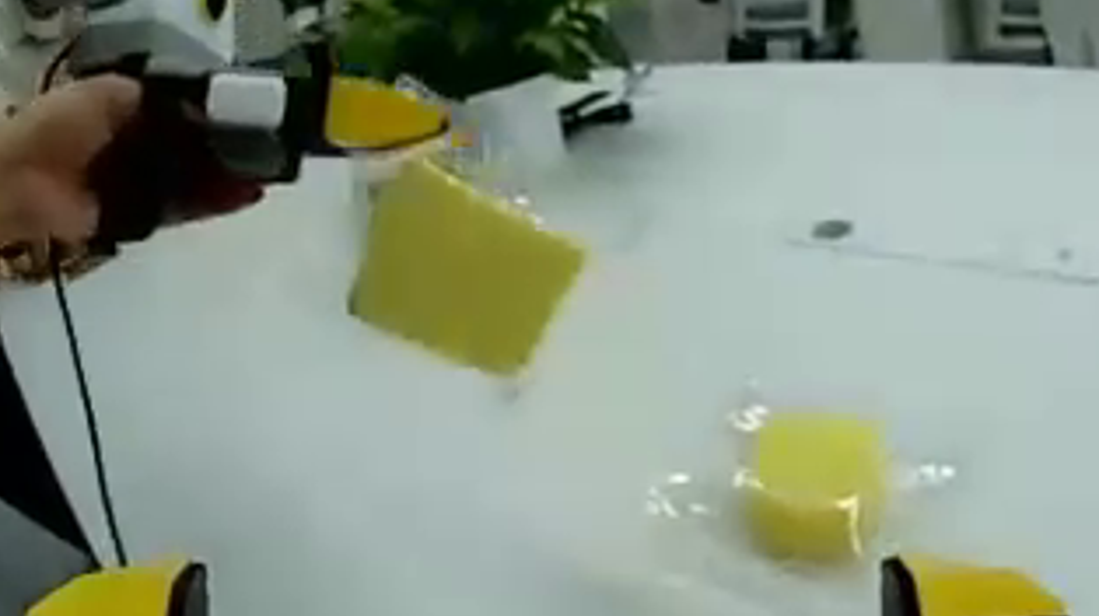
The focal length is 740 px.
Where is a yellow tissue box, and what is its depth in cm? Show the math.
Location: (470, 278)
Endpoints: (368, 225), (547, 321)
Span in pixels = sqrt((547 - 368)^2 + (321 - 225)^2) = 203 px
Real span ≈ 8.3 cm
Distance = focal length * real span / span in pixels = 740 * 8.3 / 203 = 30.3 cm
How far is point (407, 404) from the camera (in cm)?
54.5
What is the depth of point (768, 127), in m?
0.919
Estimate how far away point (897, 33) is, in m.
2.891
